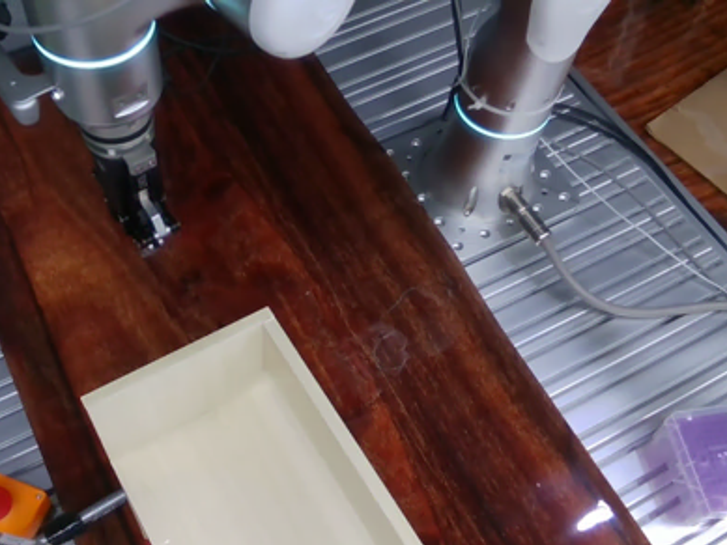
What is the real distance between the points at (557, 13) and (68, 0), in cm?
52.3
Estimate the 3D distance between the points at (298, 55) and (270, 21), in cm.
4.8
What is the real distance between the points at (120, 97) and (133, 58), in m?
0.036
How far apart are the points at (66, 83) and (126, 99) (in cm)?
5.0
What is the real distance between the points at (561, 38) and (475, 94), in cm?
13.5
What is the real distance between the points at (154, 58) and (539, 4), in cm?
41.9
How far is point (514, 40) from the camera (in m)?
0.956
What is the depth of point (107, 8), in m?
0.643
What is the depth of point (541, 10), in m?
0.891
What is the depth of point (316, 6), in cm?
63.0
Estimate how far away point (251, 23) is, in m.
0.633
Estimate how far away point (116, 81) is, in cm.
70.5
